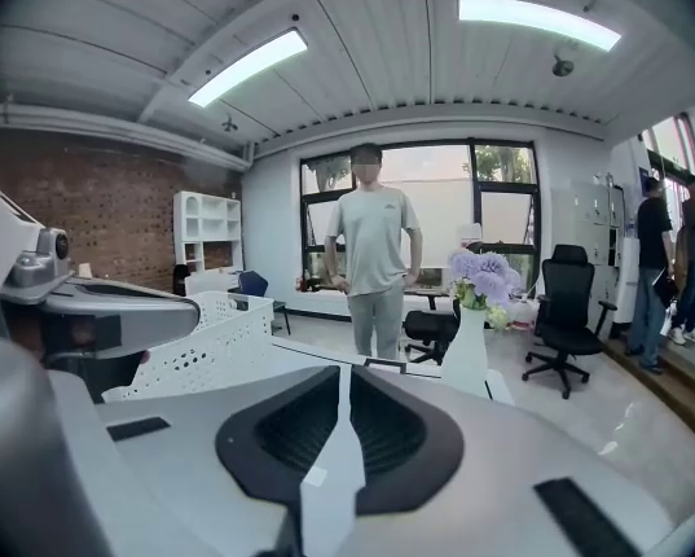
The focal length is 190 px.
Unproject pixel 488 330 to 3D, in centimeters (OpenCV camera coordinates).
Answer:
(163.9, 62.3, 195.4)

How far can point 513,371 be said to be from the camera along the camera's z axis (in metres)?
1.39

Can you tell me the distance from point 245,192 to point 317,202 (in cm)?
136.6

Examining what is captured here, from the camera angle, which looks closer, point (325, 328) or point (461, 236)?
point (461, 236)

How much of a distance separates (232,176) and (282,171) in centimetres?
96.7

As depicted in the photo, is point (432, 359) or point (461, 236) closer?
point (432, 359)

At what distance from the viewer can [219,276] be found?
2.19 m

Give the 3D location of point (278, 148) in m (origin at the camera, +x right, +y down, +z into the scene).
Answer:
(-1.082, -2.031, 2.620)

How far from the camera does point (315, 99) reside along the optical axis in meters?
1.79

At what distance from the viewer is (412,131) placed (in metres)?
2.07

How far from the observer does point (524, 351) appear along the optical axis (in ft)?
5.20

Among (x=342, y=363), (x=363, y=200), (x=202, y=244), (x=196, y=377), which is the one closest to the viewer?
(x=196, y=377)

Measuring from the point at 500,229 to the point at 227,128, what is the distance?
359.6 centimetres

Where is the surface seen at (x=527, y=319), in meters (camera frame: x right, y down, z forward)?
(2.078, 0.491, 1.767)

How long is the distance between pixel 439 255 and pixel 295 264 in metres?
2.15

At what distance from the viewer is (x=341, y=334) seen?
2.46 meters

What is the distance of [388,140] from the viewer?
2.34 m

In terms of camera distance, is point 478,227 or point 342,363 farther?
point 478,227

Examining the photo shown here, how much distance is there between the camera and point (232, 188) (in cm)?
289.1

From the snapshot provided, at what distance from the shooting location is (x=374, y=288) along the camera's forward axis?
3.968 ft

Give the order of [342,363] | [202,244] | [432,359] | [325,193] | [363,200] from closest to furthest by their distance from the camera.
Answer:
[342,363], [363,200], [432,359], [202,244], [325,193]

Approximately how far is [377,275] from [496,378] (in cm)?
87.5

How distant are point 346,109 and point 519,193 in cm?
256.5
